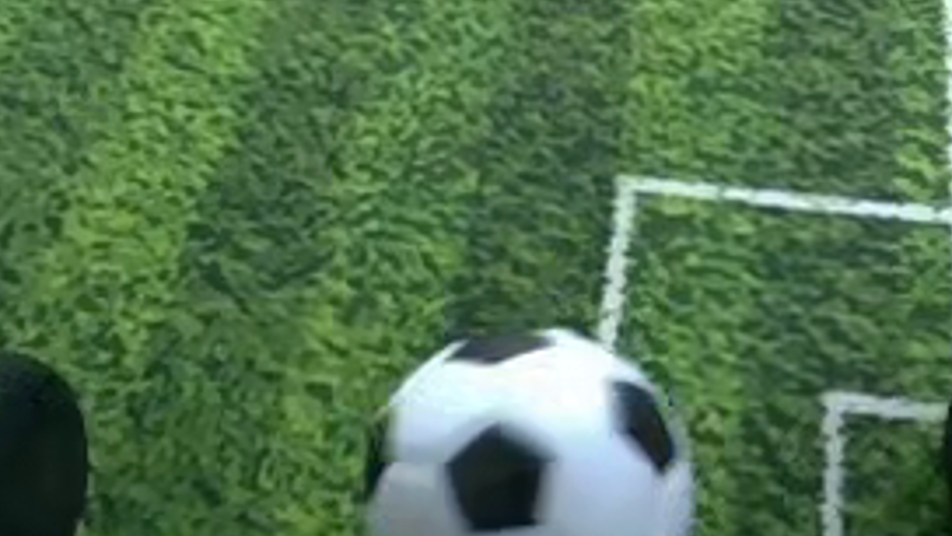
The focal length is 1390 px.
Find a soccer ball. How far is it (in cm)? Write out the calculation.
Location: (526, 457)
Edge pixels: (369, 493), (691, 493)
Span in pixels = 691 − 369 = 322 px
Physical span ≈ 2.1 cm
Depth = focal length × physical span ÷ span in pixels = 1390 × 2.1 ÷ 322 = 9.1 cm
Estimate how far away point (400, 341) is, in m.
0.123
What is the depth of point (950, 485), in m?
0.104
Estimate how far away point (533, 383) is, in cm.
8.7
